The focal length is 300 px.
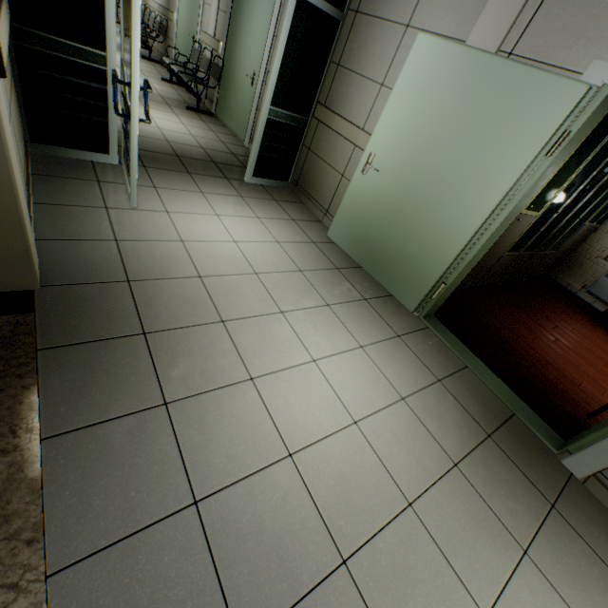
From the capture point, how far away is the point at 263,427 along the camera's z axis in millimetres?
1677

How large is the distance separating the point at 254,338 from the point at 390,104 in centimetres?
256

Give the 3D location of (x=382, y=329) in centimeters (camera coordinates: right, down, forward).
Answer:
(72, 23, 278)

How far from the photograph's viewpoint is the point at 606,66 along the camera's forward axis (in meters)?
1.90

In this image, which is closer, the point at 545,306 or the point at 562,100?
the point at 562,100

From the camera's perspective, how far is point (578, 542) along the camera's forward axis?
6.05 feet

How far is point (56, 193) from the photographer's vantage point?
2559 millimetres

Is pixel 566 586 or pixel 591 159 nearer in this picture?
pixel 566 586

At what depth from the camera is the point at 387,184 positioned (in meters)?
3.06

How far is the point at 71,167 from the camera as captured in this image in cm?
293

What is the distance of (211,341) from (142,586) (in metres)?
1.18

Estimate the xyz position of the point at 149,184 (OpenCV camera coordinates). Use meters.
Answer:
(-1.64, -1.26, 3.22)

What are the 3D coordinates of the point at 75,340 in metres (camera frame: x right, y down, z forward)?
(-1.25, 0.20, 1.67)

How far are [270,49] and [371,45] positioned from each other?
2.16 m

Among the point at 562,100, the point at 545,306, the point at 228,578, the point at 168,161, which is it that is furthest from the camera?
the point at 545,306

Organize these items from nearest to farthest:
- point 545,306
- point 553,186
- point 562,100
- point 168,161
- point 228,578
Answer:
point 228,578 < point 562,100 < point 553,186 < point 168,161 < point 545,306

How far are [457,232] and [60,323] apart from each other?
296 centimetres

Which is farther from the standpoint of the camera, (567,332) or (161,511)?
(567,332)

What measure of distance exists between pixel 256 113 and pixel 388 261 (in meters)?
3.78

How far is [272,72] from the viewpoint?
3.46 meters

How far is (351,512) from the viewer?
151 centimetres

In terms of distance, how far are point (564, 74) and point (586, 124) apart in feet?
1.23

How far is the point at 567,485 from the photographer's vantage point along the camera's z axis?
84.9 inches
